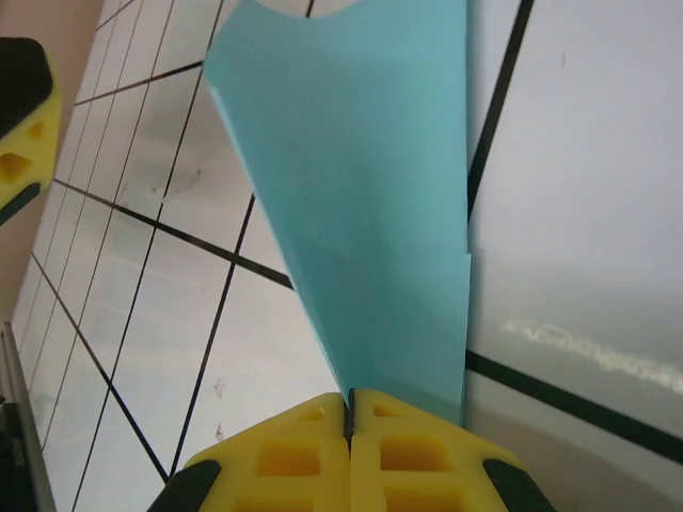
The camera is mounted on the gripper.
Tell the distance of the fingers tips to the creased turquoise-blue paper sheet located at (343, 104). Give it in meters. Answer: 0.088
